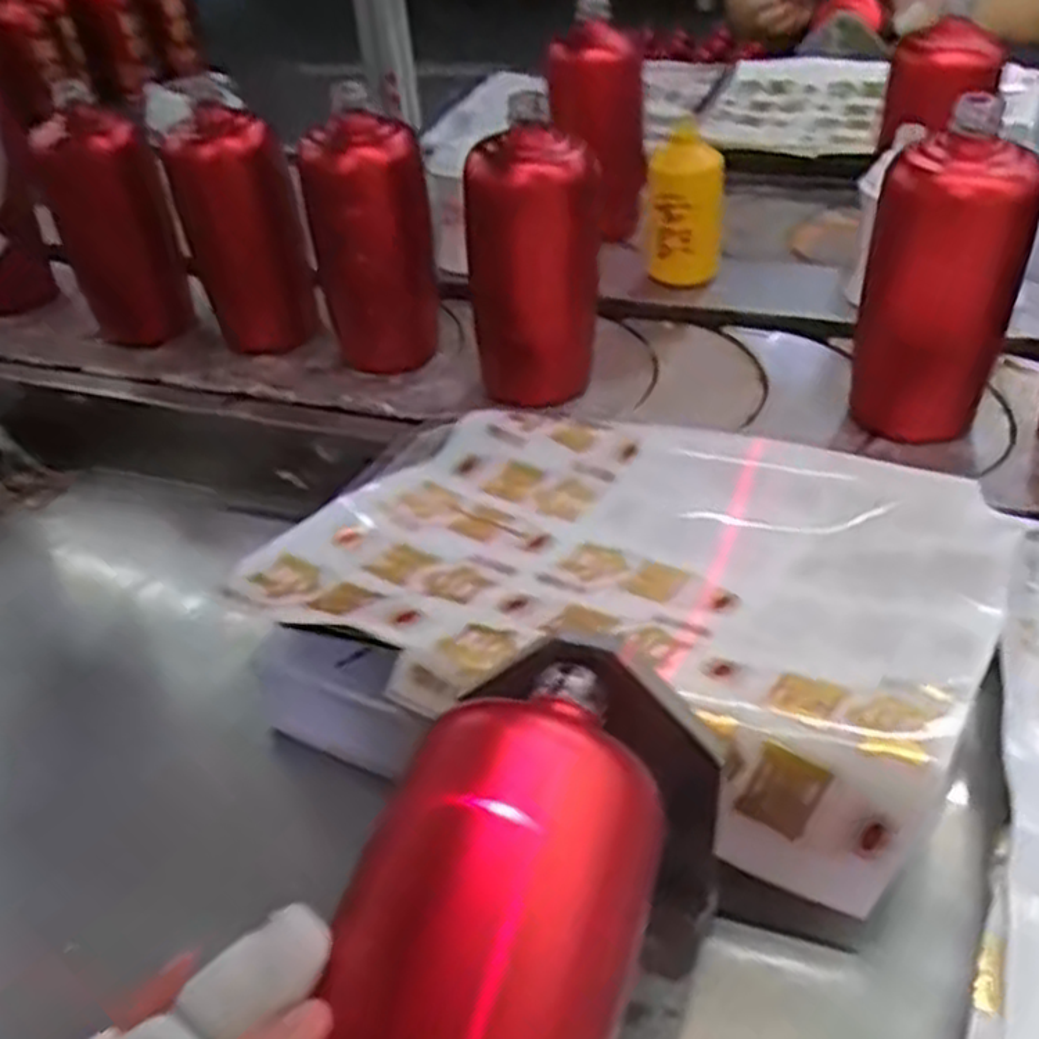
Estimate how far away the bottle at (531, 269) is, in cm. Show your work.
Endpoints: (531, 90), (531, 408)
True span: about 20.4 cm
Apparent span = 408 - 90 = 318 px
Focal length: about 970 px
Distance from the camera = focal length * true span / apparent span = 970 * 20.4 / 318 = 62.2 cm
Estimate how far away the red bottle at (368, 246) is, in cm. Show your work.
Endpoints: (343, 82), (396, 375)
True span: about 20.4 cm
Apparent span = sqrt((396 - 343)^2 + (375 - 82)^2) = 298 px
Distance from the camera = focal length * true span / apparent span = 970 * 20.4 / 298 = 66.4 cm
